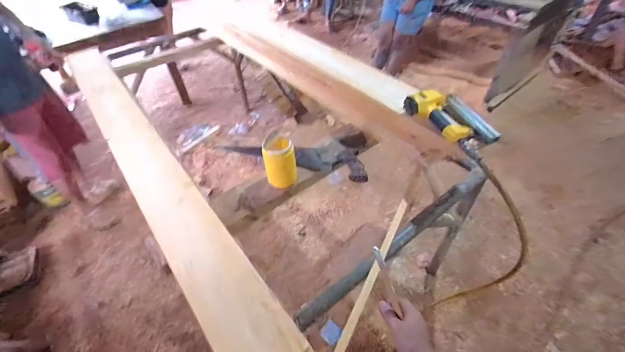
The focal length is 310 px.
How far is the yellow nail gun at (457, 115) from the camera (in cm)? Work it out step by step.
Endpoints: (413, 94), (492, 143)
Physical size ≈ 27.1 cm
Apparent size = √((492 − 413)² + (143 − 94)²) = 93 px
Distance = focal length × physical size / apparent size = 310 × 27.1 / 93 = 90.3 cm
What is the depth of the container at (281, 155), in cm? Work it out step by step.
Endpoints: (275, 130), (283, 189)
Physical size ≈ 18.4 cm
Apparent size = √((283 − 275)² + (189 − 130)²) = 60 px
Distance = focal length × physical size / apparent size = 310 × 18.4 / 60 = 95.1 cm
